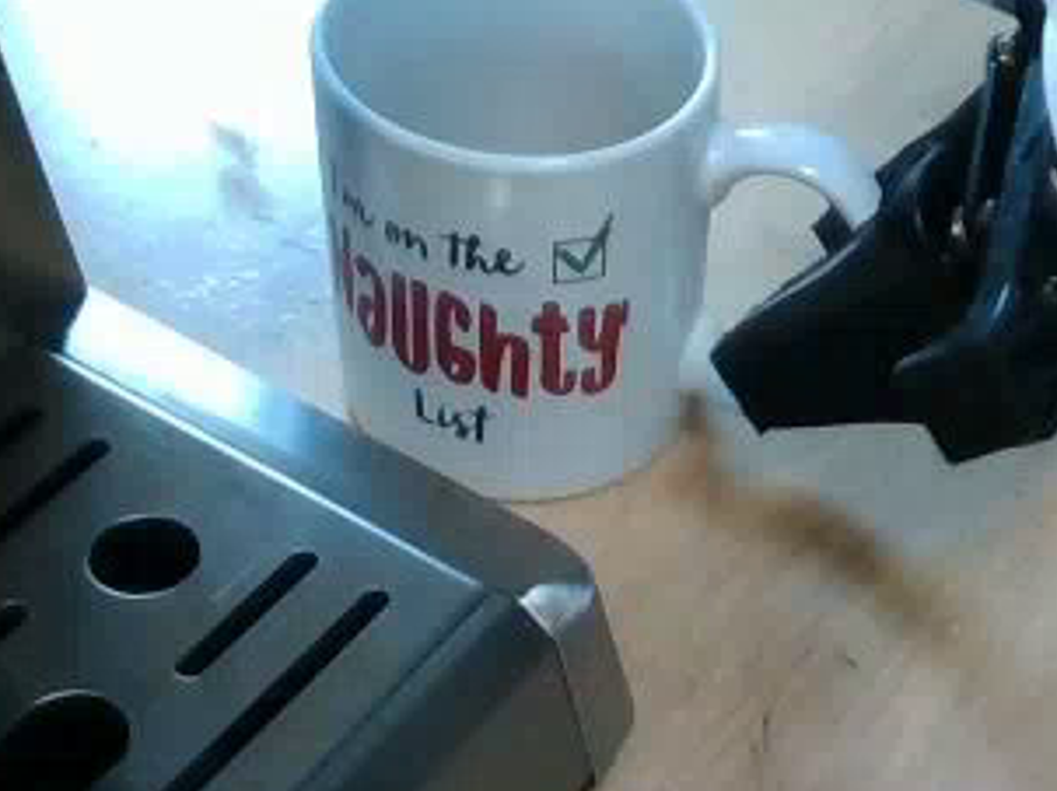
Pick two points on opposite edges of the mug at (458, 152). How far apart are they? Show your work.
Physical size ≈ 9.9 cm
Edge pixels: (317, 28), (685, 352)
Size in the image = √((685 − 317)² + (352 − 28)²) = 490 px
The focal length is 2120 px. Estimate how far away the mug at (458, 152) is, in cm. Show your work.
Distance = focal length × physical size / size in the image = 2120 × 9.9 / 490 = 42.8 cm
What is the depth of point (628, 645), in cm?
44.9
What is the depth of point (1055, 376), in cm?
35.4
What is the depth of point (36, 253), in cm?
40.3
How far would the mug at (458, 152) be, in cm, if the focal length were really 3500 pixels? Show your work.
Distance = focal length × physical size / size in the image = 3500 × 9.9 / 490 = 70.7 cm
